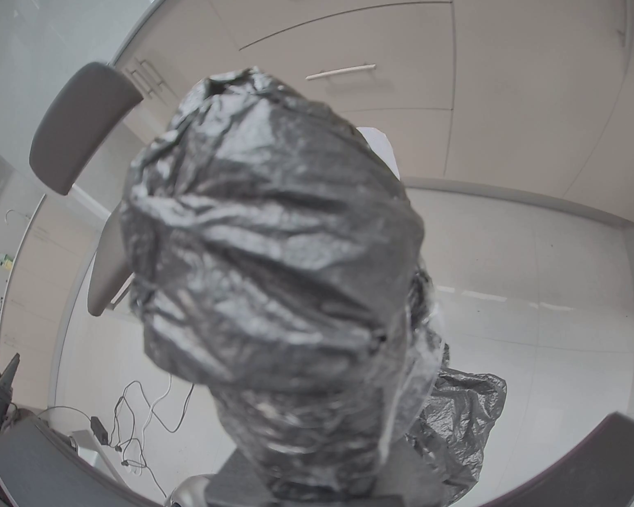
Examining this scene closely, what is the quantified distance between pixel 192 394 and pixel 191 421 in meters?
0.105

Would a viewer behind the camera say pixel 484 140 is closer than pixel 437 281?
Yes

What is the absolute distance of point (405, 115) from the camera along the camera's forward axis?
1.363ft

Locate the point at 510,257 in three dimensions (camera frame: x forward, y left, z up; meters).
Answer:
(0.486, -0.564, -0.012)

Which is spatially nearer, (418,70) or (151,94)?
(418,70)

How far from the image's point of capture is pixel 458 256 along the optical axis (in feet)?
1.790

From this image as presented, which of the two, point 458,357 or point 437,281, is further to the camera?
point 437,281

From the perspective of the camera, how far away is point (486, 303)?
46.5cm

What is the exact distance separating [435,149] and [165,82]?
2.729 ft

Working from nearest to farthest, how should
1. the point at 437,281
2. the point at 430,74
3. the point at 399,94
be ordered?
1. the point at 430,74
2. the point at 399,94
3. the point at 437,281

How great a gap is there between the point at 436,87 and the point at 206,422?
1132 mm

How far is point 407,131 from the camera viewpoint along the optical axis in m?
0.452

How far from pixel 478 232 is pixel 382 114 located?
44.5 cm

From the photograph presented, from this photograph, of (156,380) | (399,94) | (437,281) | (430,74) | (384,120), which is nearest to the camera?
(430,74)

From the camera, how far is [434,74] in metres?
0.302

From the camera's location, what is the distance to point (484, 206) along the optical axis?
576 millimetres

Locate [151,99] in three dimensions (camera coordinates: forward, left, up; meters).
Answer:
(0.534, 0.600, 0.557)

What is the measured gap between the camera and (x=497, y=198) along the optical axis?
0.567 metres

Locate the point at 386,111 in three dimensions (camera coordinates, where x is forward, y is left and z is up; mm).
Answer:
(422, -161, 330)

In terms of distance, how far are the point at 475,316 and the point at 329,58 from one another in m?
0.700

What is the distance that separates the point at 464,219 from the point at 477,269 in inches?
6.69

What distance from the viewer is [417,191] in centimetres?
68.5

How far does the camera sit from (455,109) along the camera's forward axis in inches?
13.76
